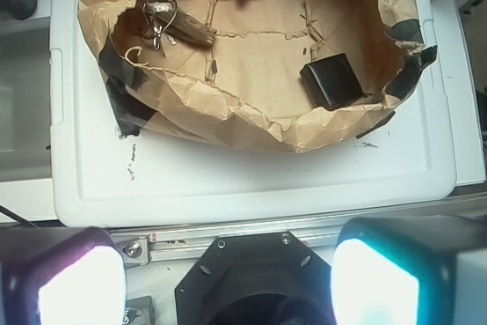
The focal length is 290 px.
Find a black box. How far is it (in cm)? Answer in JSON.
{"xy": [332, 80], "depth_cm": 26.9}
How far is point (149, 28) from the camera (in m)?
0.308
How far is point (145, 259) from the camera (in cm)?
28.8
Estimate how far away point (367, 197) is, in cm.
28.9
